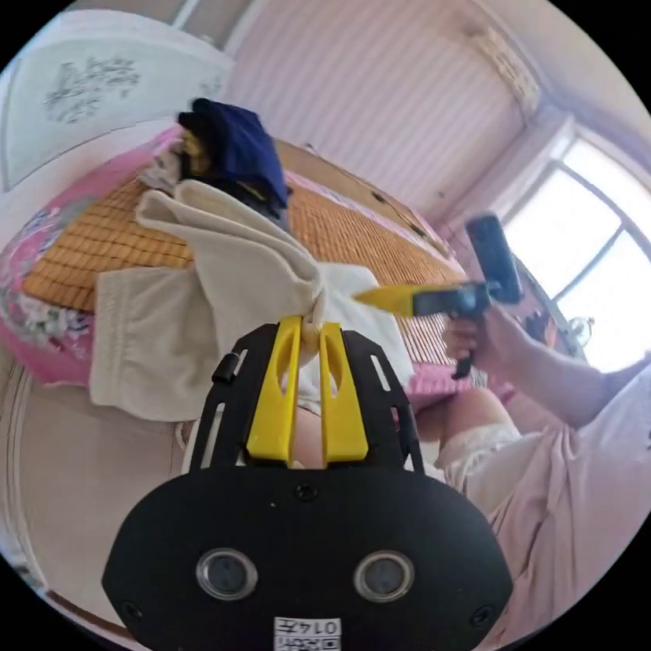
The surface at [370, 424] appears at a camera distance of 7.1 cm.
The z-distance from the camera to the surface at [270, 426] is 6.7 cm.
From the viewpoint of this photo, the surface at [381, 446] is 6.4 cm away.
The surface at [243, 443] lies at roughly 6.2 cm from the camera.
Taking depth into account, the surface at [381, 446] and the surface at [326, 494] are 2.5 cm apart.
